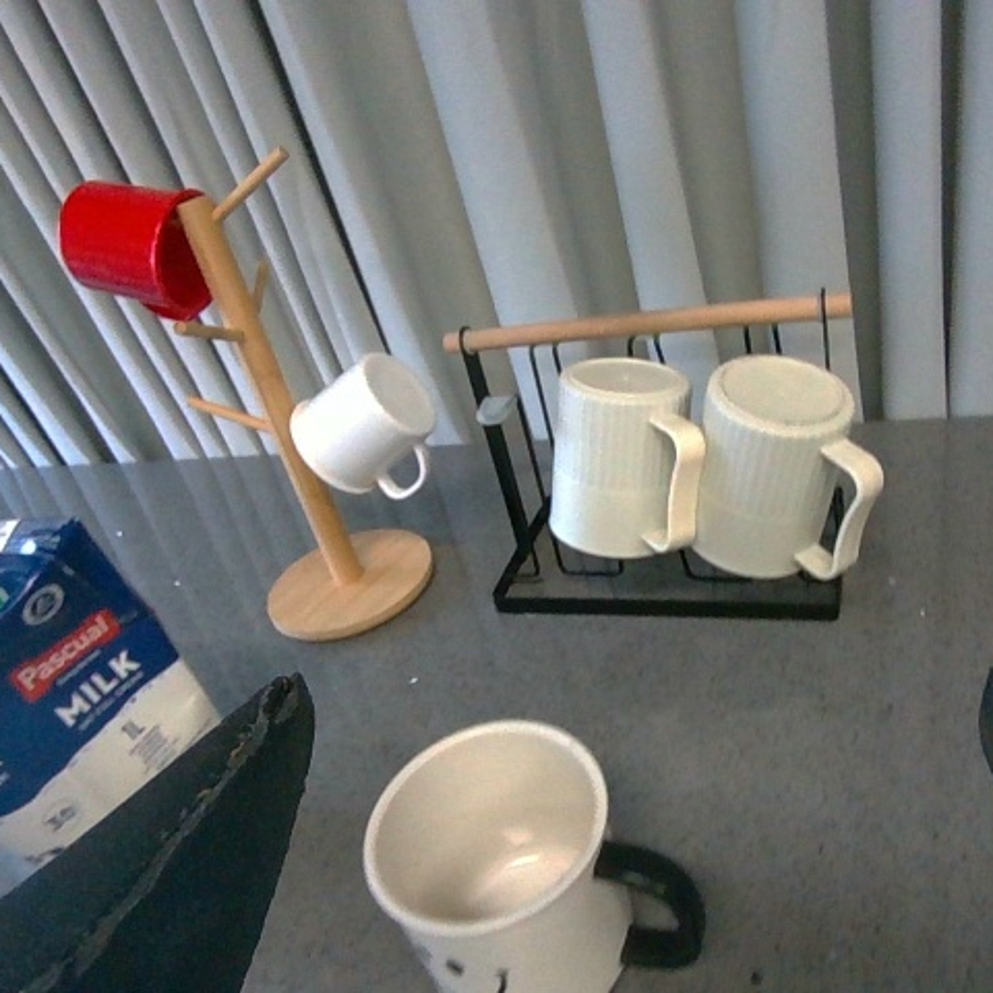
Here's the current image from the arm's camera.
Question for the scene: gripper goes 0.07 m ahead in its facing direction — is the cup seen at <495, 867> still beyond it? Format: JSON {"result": true}
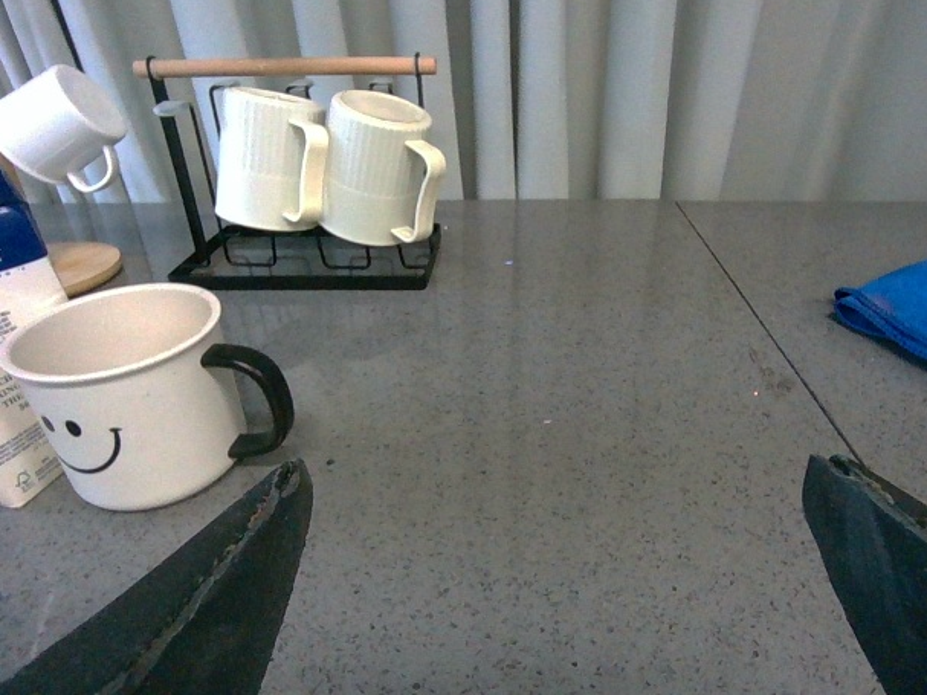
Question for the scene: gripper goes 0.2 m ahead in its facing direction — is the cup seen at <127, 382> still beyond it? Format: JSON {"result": false}
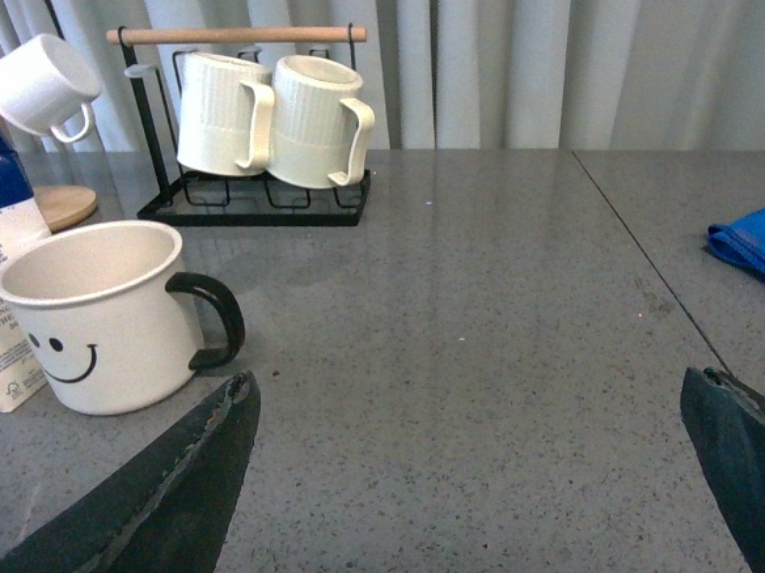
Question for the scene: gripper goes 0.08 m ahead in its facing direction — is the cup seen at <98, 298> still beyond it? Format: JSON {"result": true}
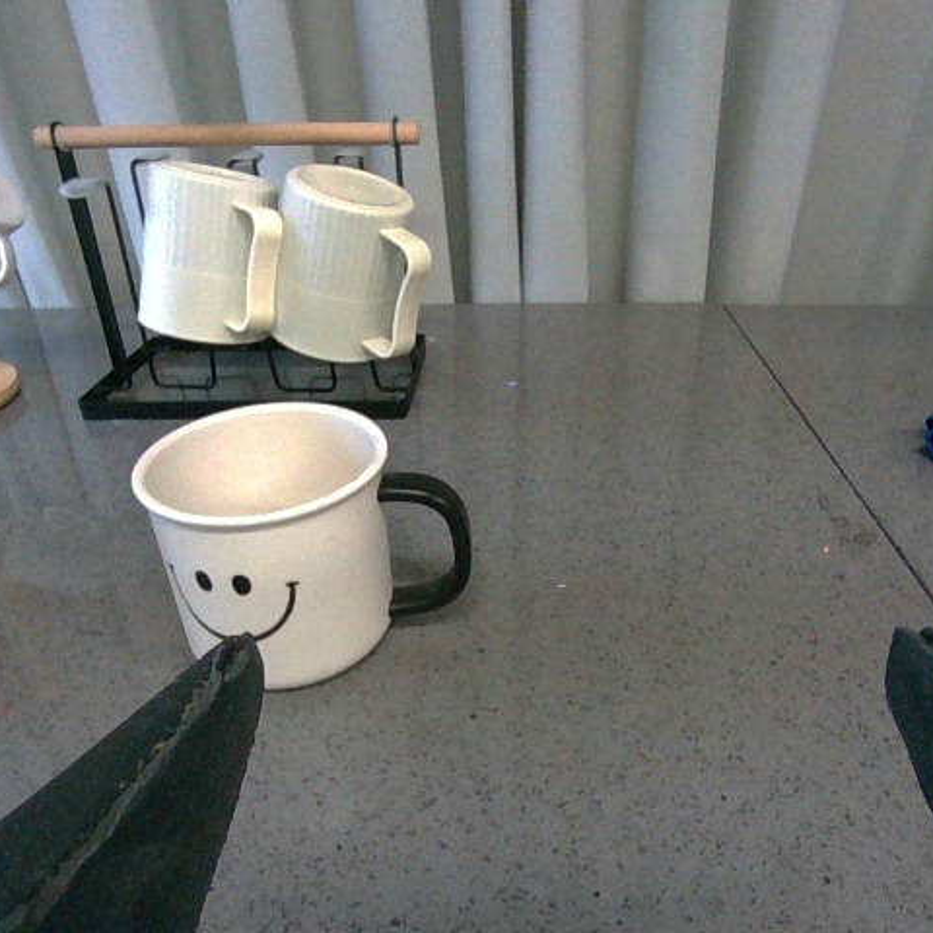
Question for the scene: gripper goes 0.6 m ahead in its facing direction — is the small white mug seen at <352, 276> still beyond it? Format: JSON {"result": false}
